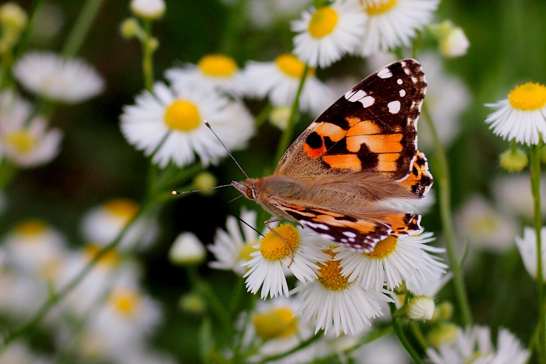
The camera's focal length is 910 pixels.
(1) quick check: the white daisy flower at (185,125) or the butterfly at (354,164) closer to cam?
Solution: Of the white daisy flower at (185,125) and the butterfly at (354,164), the camera is closer to the butterfly.
(2) From the butterfly at (354,164), how far is the white daisy flower at (185,125) in cm? No need to be exact.
Solution: A string stretched from the butterfly at (354,164) to the white daisy flower at (185,125) would measure 4 cm.
